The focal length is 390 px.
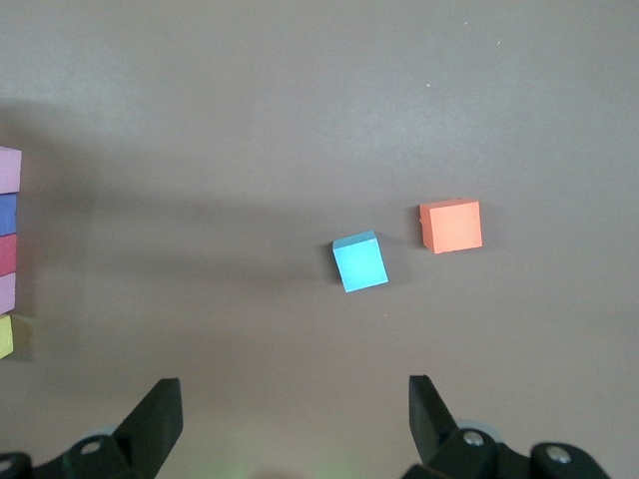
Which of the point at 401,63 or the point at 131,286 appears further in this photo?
the point at 131,286

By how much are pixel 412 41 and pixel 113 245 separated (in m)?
0.51

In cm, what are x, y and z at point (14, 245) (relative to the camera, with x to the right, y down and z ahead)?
(-46.1, 0.7, 57.4)

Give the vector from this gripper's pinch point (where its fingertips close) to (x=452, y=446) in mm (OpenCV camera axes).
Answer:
(46, -4, -61)

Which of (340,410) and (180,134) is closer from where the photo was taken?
(180,134)

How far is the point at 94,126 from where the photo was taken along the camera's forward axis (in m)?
0.53

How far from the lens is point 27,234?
0.57 metres

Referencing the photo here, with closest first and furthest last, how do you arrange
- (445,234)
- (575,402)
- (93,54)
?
(445,234) → (93,54) → (575,402)

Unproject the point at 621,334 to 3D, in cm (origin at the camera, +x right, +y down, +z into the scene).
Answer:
(43.8, 13.7, 56.0)

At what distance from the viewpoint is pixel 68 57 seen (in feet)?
1.70

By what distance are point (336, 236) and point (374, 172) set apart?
0.338ft

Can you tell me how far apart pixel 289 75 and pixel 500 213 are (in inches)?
13.52

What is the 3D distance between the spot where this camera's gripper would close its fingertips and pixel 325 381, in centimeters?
46.1

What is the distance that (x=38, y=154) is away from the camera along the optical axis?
0.55 m

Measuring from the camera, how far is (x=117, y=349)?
1.976 feet

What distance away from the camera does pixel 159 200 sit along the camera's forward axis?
552 mm

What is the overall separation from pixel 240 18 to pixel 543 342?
0.62 metres

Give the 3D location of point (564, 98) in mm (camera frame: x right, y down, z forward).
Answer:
(317, -187, 500)

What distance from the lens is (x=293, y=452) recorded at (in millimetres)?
625

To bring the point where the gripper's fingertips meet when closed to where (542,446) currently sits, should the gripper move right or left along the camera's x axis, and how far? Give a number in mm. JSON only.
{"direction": "right", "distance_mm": 69}

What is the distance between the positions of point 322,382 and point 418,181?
336 mm

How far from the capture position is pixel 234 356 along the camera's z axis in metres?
0.59

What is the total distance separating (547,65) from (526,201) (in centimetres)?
17.5

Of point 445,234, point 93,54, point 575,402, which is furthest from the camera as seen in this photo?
point 575,402

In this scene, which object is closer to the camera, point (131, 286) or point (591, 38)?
point (591, 38)

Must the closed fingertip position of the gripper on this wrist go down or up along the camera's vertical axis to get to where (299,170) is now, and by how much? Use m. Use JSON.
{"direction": "up", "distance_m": 0.158}

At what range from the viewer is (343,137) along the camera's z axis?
1.714 ft
